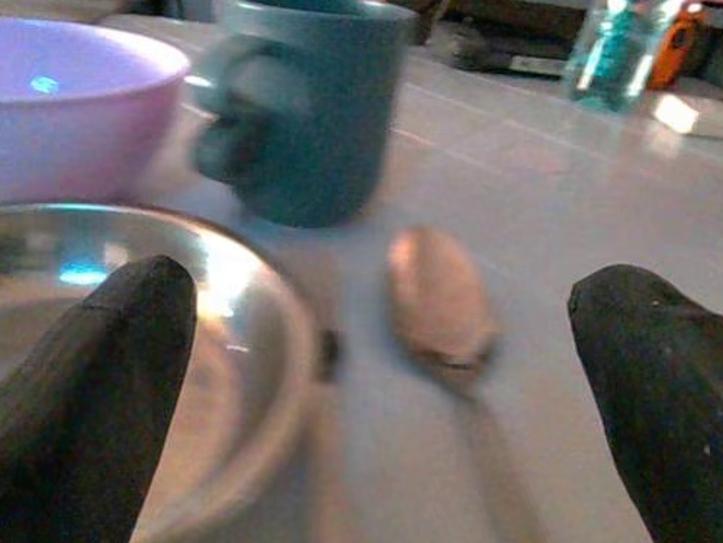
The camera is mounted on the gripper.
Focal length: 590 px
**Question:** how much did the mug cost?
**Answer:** can't tell from a photo

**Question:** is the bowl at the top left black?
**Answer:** no, it's a light purple.

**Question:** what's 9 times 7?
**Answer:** 9 times 7 is 63.

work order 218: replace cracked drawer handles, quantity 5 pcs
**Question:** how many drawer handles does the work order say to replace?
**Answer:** it says to replace 5 pcs.

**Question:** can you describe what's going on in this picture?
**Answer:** it's a blurry close-up of a pale tabletop with some dishes and utensils on it, seen between two dark gripper fingers. there's a shiny metal dish, a light purple bowl and a teal mug on the left, with a spoon-like utensil in the middle. a clear greenish container and something orange sit in the background.

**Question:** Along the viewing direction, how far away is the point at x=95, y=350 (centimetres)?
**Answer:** approximately 6.8 centimeters

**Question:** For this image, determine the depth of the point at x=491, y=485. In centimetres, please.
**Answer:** approximately 14.5 centimeters

